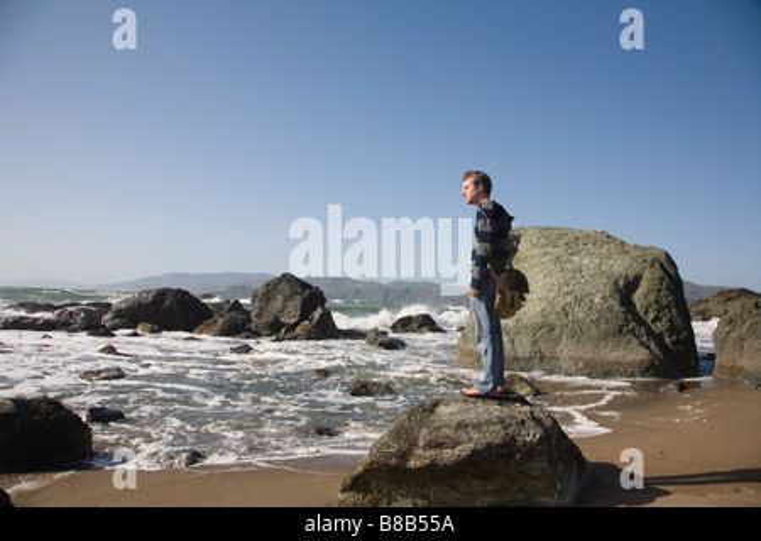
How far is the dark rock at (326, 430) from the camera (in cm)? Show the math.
Edges: (309, 429), (338, 432)
Physical size ≈ 33.1 cm
Apparent size = √((338 - 309)² + (432 - 429)²) = 29 px
Focal length ≈ 560 px
Depth = focal length · physical size / apparent size = 560 · 33.1 / 29 = 639.2 cm
